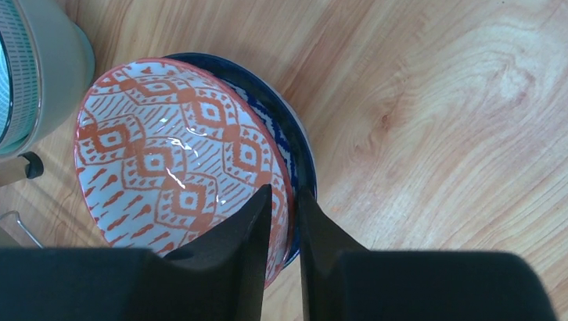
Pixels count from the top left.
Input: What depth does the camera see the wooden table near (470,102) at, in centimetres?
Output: That's 16.2 cm.
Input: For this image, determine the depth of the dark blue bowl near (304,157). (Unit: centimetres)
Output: Its depth is about 15.3 cm.
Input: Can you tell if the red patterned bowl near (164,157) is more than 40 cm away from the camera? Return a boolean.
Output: false
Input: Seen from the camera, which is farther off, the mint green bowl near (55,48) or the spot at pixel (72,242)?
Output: I'd go with the spot at pixel (72,242).
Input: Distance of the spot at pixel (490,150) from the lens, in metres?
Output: It's about 0.164 m away.
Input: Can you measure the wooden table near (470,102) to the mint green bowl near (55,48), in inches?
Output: Somewhere around 8.8 in.
